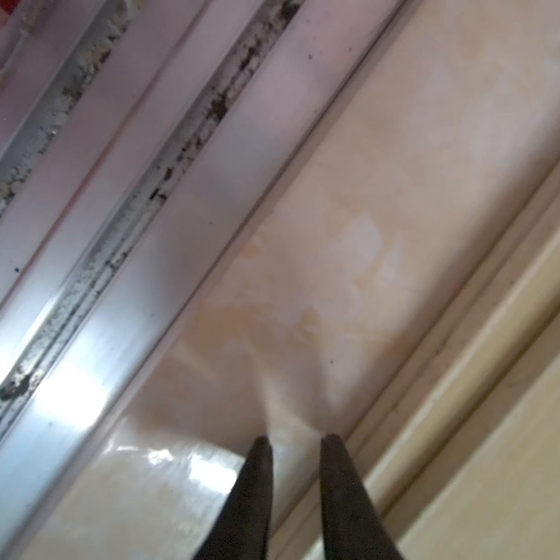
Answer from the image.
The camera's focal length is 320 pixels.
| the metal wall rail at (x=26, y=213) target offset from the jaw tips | Left: 9.1 cm / up: 5.8 cm / forward: 4.2 cm |
